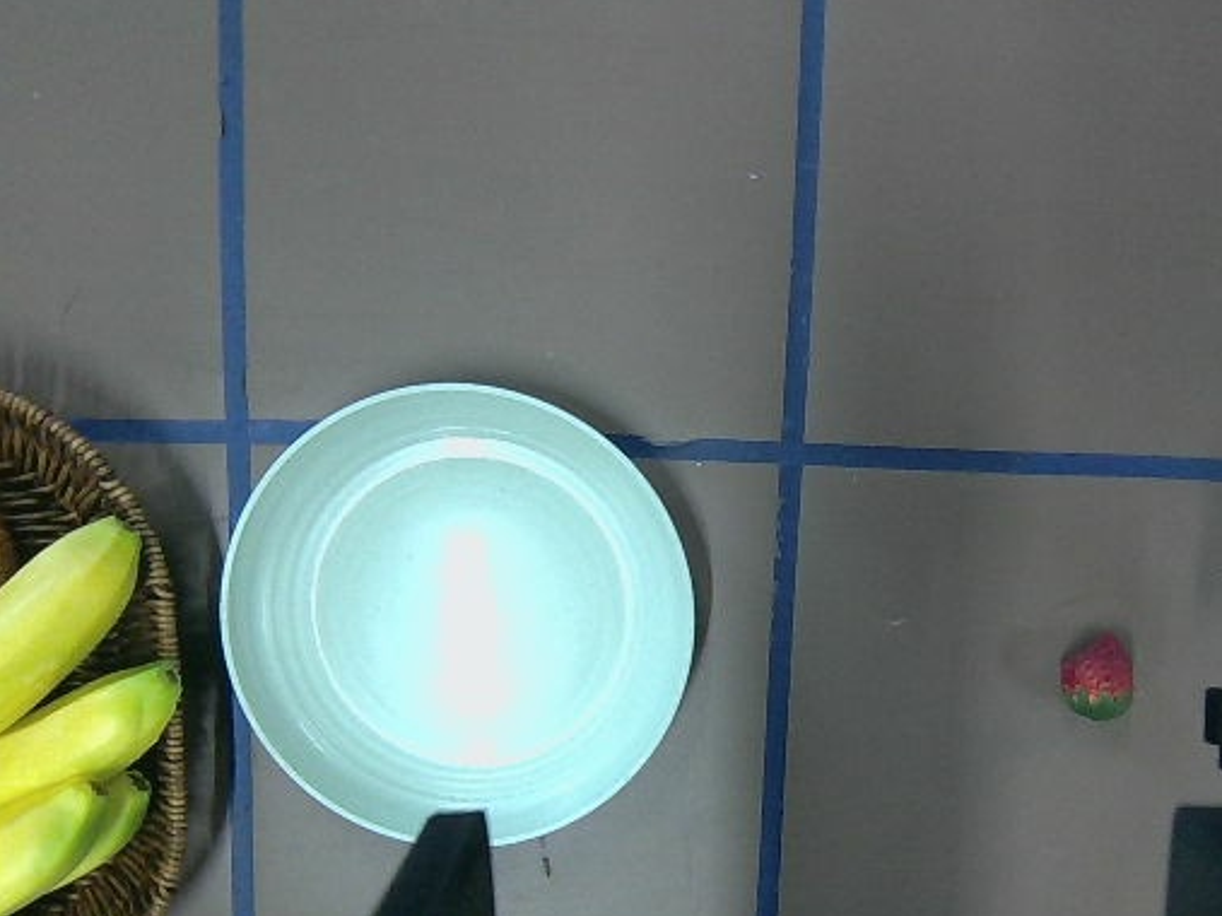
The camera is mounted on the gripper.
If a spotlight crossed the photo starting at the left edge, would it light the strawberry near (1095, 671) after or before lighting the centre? After
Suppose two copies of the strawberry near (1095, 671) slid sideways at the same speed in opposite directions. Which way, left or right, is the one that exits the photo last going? Left
